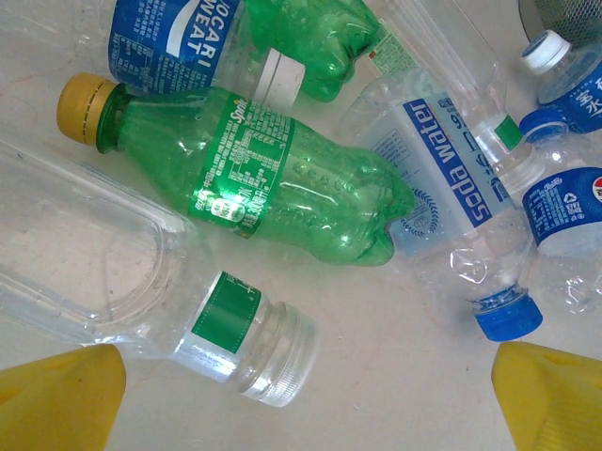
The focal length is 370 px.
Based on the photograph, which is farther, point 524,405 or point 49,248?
point 49,248

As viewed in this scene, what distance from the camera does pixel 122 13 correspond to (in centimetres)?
15.6

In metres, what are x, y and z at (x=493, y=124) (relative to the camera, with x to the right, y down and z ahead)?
(0.127, -0.067, 0.244)

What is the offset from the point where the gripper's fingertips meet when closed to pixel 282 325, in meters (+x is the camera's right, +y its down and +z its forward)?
(-0.009, 0.005, 0.053)

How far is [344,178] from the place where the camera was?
0.166 metres

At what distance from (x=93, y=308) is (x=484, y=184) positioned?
190 mm

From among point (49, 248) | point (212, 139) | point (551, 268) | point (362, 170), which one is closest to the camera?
point (49, 248)

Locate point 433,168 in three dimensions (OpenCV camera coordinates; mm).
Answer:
(68, -29, 191)

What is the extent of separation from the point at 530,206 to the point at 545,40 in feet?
0.497

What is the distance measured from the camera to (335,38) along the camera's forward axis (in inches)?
7.94

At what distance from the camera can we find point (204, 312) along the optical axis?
13.4 cm

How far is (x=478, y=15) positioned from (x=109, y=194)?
386 mm

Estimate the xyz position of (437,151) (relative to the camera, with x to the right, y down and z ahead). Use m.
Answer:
(0.072, -0.038, 0.194)

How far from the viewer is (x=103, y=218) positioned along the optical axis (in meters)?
0.125

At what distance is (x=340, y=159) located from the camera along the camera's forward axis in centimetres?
16.8

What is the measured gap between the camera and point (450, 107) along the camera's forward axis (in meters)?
0.209

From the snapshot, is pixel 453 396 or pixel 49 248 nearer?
pixel 49 248

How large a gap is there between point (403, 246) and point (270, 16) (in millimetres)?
151

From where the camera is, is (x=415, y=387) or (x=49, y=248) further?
(x=415, y=387)

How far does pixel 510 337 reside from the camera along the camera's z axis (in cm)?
20.2

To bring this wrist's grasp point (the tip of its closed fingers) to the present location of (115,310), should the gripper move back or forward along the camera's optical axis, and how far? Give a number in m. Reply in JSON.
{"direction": "forward", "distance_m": 0.026}

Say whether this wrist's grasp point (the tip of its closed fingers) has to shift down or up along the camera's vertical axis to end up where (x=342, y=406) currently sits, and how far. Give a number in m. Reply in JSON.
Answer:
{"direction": "down", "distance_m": 0.059}

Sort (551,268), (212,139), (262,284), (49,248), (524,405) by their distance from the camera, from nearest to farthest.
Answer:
1. (524,405)
2. (49,248)
3. (212,139)
4. (262,284)
5. (551,268)

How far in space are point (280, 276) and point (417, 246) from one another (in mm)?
80

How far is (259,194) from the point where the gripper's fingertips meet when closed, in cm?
7.9

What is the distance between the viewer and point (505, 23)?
373 mm

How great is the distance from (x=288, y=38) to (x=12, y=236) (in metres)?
0.162
